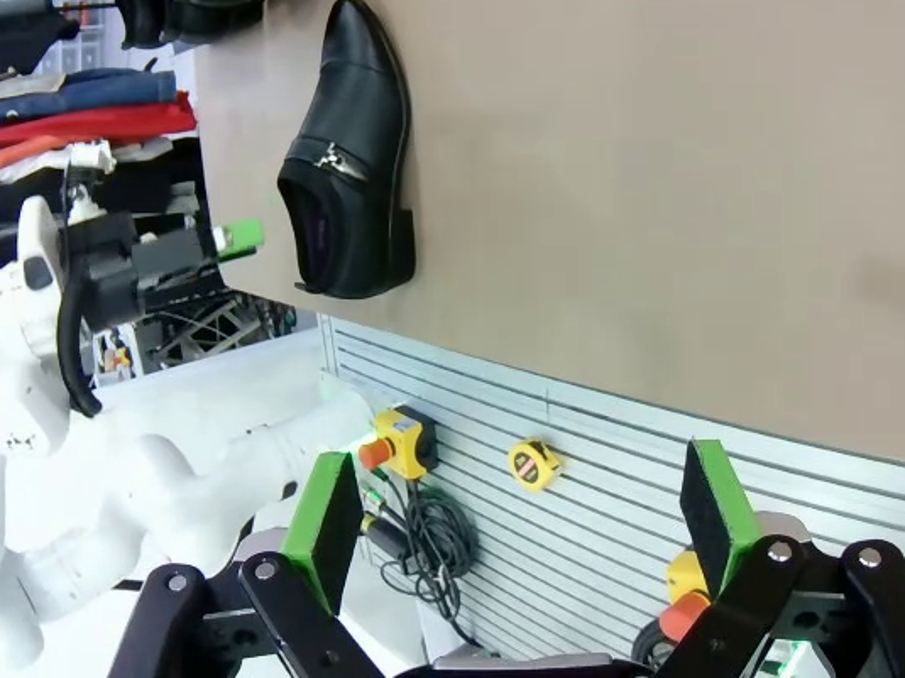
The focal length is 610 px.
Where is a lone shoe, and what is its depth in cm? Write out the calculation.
Pixel: (351, 153)
Opposite edges: (288, 149), (407, 145)
Span in the image = √((407 - 288)² + (149 - 145)²) = 119 px
Actual span ≈ 10.4 cm
Depth = focal length · actual span / span in the image = 610 · 10.4 / 119 = 53.3 cm
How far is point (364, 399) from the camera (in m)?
0.961
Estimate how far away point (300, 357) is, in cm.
211.5
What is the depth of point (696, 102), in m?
0.334
